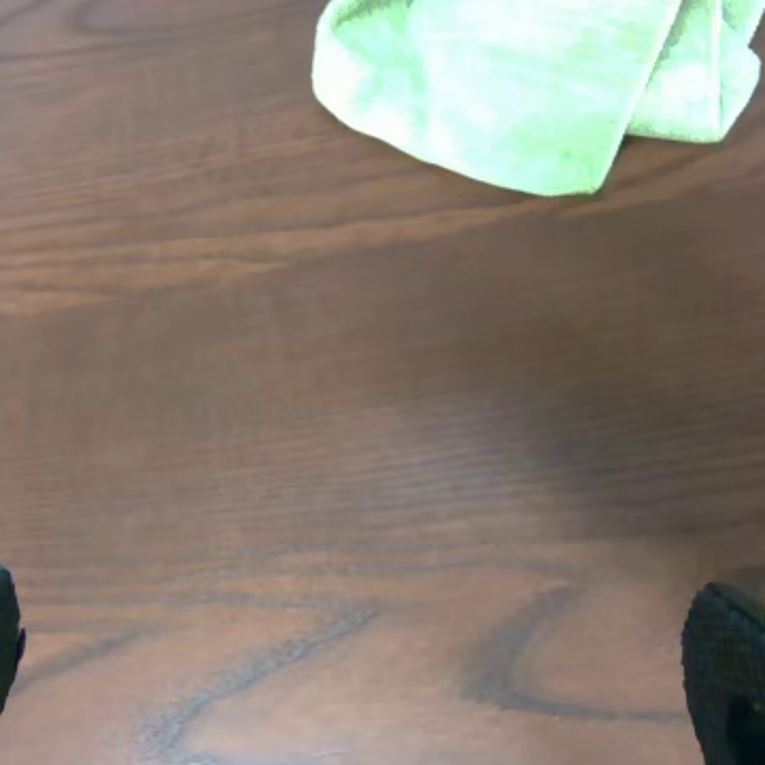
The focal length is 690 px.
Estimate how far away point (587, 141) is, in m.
0.35
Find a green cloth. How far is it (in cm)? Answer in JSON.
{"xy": [504, 86], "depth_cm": 36.0}
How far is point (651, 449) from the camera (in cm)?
29.5
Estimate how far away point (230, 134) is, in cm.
41.6
